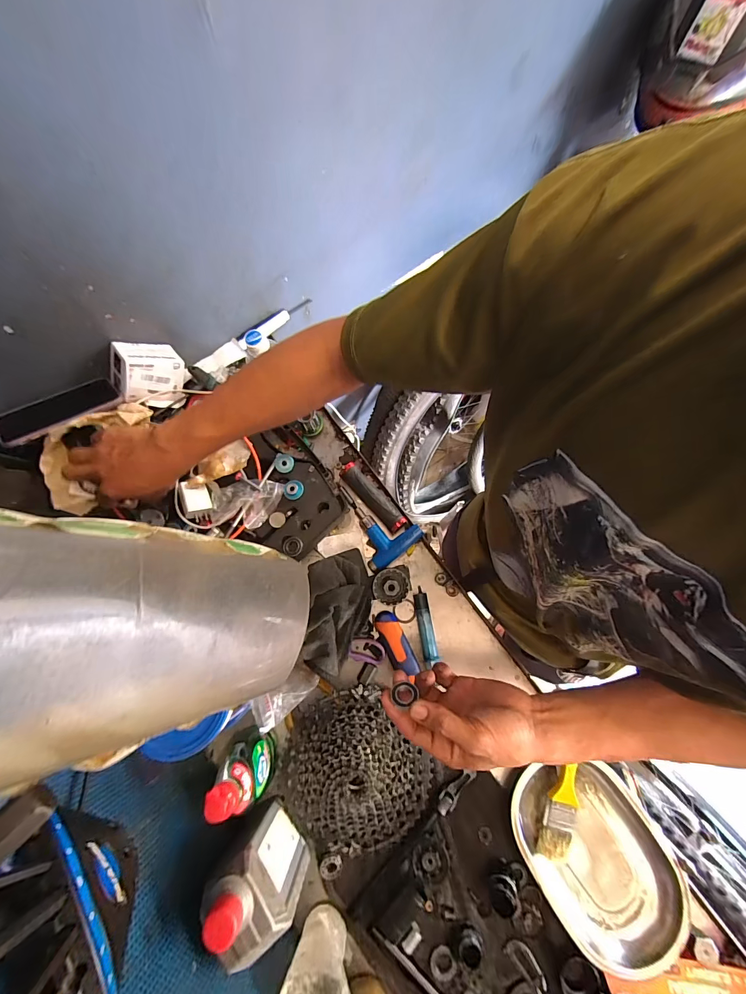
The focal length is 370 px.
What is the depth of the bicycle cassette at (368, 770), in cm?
47.2
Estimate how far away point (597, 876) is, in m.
0.428
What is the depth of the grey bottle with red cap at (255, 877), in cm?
38.5
